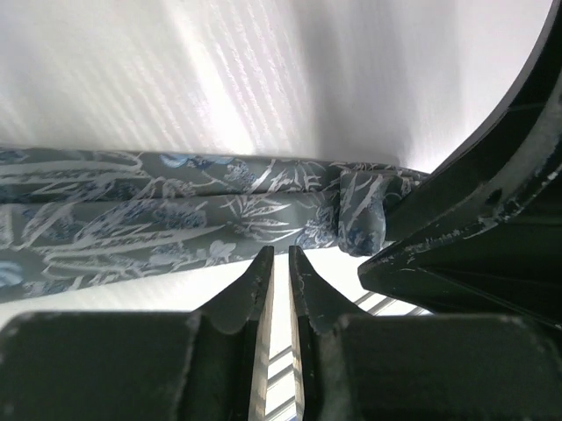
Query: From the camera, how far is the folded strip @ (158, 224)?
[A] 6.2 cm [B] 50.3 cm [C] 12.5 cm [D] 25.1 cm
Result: C
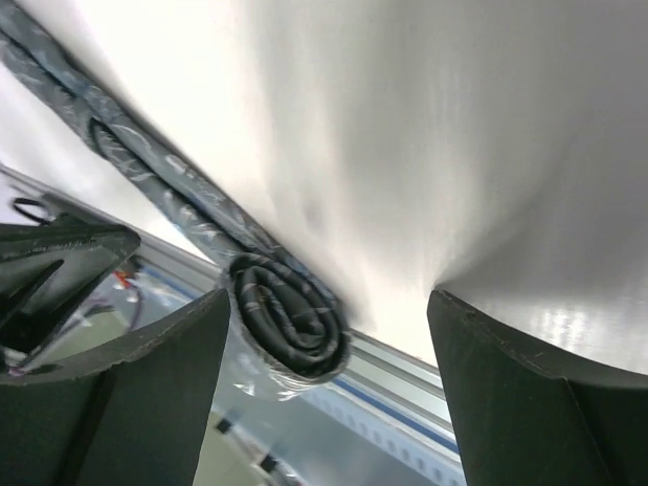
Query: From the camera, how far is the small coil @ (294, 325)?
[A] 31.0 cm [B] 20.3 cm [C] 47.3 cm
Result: B
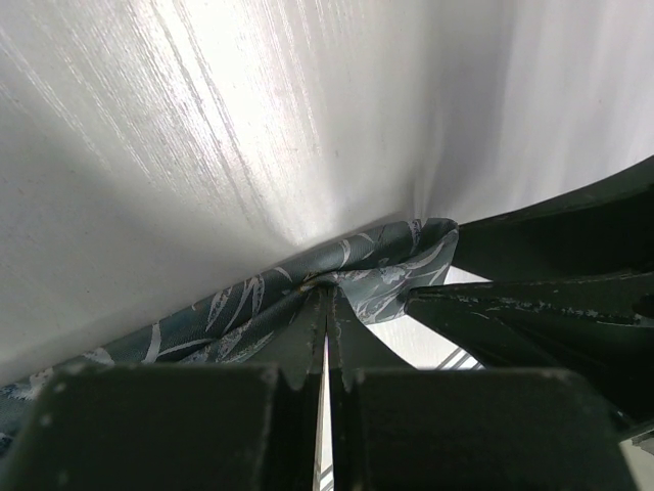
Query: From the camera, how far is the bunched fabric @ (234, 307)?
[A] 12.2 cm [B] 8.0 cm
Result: A
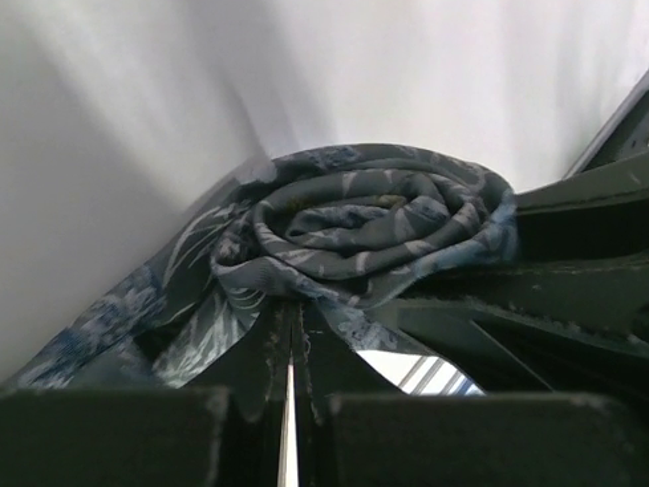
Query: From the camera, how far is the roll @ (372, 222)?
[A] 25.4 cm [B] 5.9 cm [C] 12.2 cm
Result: C
